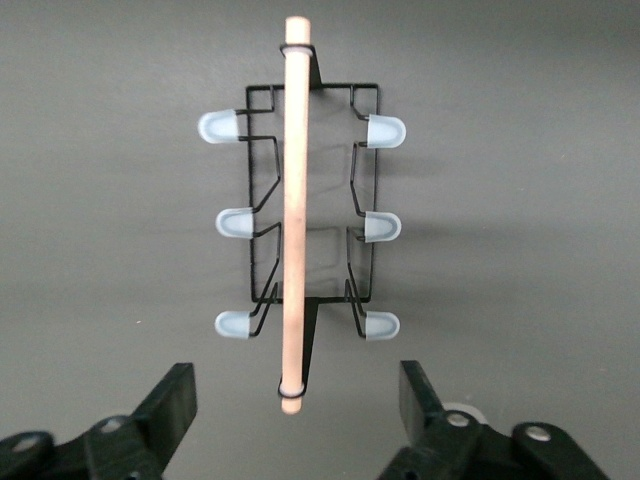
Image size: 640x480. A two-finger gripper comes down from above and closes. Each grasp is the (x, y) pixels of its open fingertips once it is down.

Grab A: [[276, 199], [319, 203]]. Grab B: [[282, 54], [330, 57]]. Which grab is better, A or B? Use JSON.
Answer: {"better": "A", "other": "off_balance"}

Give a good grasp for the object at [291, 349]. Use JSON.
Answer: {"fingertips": [[273, 227], [323, 229]]}

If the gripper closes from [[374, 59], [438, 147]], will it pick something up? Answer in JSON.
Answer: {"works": false, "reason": "slips"}

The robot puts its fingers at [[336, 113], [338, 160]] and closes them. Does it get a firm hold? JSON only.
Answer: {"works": false, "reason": "slips"}

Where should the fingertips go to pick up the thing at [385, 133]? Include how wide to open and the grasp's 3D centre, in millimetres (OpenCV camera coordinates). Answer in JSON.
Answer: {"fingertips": [[376, 163], [378, 102]], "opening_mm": 42, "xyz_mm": [39, -80, 279]}

